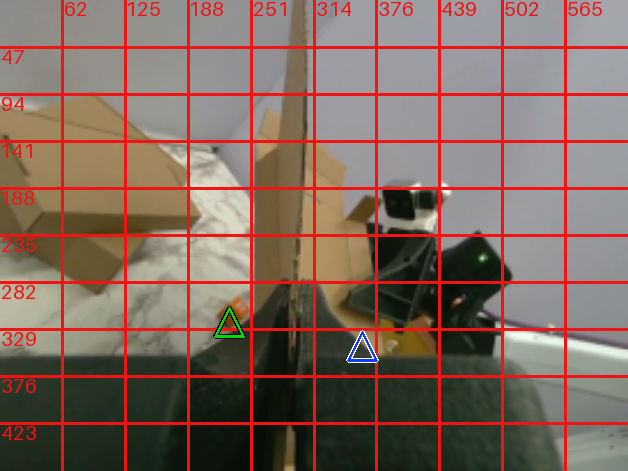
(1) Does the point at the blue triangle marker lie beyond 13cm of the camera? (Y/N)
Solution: N
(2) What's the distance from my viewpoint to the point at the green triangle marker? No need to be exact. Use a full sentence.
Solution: Along the camera's viewing axis, the point at the green triangle marker is 55cm out.
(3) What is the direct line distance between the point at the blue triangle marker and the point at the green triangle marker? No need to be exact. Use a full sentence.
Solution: The distance of the point at the blue triangle marker from the point at the green triangle marker is about 49cm.
